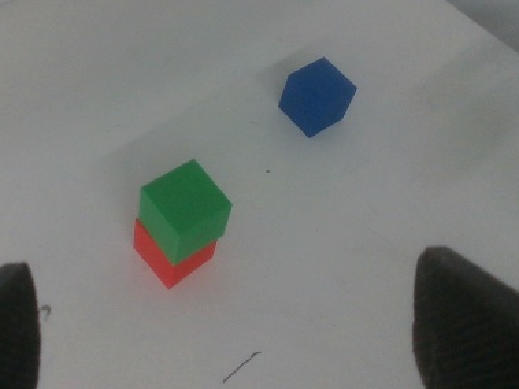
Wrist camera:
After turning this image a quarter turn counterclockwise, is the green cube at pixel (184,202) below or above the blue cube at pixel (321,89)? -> below
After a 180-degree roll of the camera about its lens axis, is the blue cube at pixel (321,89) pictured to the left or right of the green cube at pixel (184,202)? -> left
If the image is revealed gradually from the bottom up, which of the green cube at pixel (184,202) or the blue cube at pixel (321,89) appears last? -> the blue cube
